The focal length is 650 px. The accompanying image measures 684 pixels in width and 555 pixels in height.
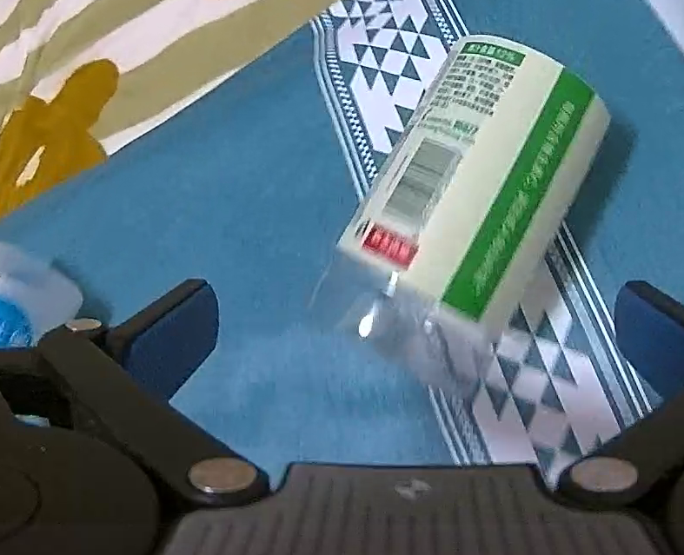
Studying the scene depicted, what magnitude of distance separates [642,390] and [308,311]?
0.436 feet

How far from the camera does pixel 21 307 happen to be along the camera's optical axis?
0.270 m

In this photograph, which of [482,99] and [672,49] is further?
[672,49]

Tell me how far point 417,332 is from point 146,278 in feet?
0.454

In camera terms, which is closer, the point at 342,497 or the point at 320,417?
the point at 342,497

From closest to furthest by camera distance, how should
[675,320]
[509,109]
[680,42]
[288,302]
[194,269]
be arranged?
1. [675,320]
2. [509,109]
3. [680,42]
4. [288,302]
5. [194,269]

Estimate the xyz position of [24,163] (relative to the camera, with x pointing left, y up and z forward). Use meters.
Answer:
(0.364, 0.112, 0.671)

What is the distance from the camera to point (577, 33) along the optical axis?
238mm

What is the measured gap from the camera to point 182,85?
0.590 metres

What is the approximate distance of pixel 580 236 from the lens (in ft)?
0.731

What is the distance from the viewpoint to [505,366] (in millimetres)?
226

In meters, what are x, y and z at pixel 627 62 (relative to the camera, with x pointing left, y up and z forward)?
(-0.112, 0.082, 0.226)

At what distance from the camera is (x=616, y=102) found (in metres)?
0.225

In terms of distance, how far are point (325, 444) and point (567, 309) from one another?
0.345 feet

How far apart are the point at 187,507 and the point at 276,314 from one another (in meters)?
0.209

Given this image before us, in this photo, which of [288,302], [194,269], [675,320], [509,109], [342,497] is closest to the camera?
[342,497]

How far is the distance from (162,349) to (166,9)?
60.7 centimetres

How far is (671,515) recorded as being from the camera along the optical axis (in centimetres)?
5.3

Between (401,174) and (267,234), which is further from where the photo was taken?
(267,234)

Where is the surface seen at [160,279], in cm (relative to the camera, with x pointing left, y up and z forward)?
(8.6, -0.3, 30.1)

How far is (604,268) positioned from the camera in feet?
0.711

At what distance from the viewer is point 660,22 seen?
0.726 feet

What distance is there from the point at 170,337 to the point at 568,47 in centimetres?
20.0
